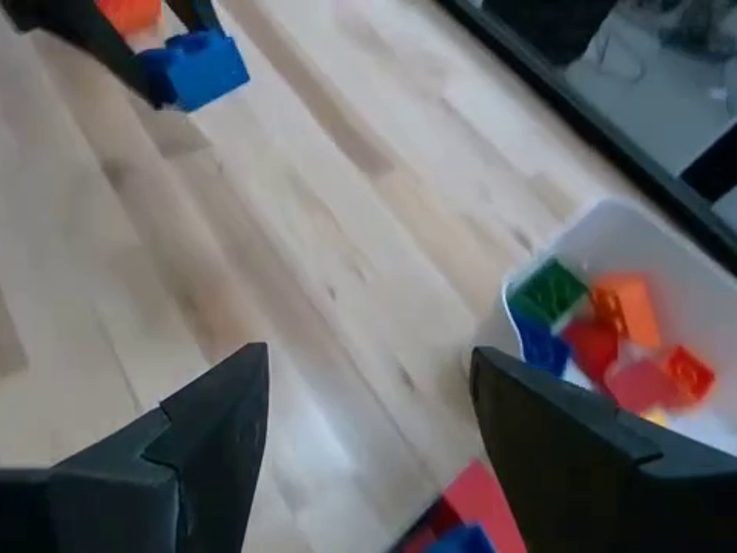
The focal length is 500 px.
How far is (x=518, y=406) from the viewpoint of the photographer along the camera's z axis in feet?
0.286

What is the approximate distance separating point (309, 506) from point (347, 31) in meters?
0.439

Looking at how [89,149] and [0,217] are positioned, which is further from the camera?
[89,149]

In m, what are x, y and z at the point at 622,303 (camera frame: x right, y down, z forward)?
(0.162, 0.017, 0.332)

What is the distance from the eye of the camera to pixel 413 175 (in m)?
0.415

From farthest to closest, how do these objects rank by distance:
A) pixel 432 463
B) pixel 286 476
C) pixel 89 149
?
pixel 89 149 → pixel 432 463 → pixel 286 476

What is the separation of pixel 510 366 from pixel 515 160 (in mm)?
392

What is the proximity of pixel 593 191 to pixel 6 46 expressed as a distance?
516 millimetres

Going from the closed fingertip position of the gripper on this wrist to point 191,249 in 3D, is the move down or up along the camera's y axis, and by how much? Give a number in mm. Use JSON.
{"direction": "up", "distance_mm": 37}

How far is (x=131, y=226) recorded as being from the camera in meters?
0.331

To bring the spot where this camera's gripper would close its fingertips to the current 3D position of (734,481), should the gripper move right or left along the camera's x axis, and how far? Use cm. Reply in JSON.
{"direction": "right", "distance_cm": 3.2}

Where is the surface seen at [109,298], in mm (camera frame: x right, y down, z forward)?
(-162, 14, 300)

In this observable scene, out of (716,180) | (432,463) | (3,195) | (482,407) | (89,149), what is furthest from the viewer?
(716,180)

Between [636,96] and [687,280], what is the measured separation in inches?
83.68

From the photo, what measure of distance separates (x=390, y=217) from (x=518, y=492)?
31.0cm

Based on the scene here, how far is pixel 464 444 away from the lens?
0.307m

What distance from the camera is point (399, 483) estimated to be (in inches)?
11.26

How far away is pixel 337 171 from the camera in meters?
0.399

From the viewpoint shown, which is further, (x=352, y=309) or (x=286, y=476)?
(x=352, y=309)

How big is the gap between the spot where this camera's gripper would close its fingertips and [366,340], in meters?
0.220

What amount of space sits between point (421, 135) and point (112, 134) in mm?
254

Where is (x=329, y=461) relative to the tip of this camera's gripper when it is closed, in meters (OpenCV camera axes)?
(-0.024, 0.086, 0.173)

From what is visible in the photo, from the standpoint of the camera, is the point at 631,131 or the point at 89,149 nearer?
the point at 89,149

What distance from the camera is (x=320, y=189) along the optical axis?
1.263 feet

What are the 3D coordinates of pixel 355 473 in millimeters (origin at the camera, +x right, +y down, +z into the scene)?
(-8, 112, 283)

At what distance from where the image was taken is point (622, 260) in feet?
1.139

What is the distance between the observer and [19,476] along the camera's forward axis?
3.3cm
